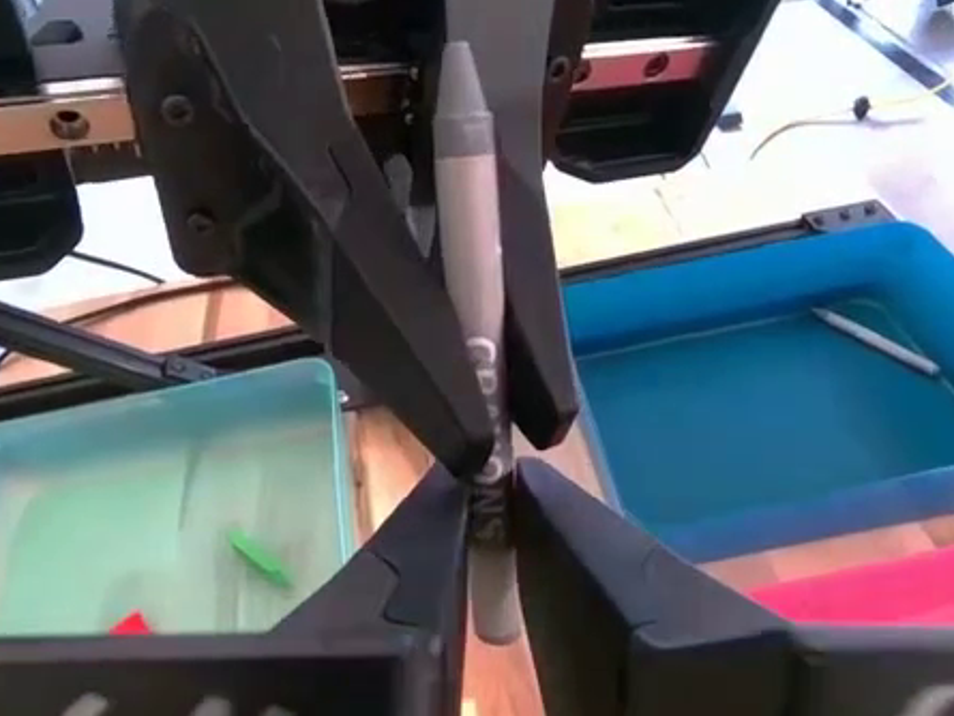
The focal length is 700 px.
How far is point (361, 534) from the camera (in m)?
0.441
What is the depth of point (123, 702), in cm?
3.5
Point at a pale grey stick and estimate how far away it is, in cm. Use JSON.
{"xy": [464, 121], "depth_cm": 9.4}
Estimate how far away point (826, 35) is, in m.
2.493
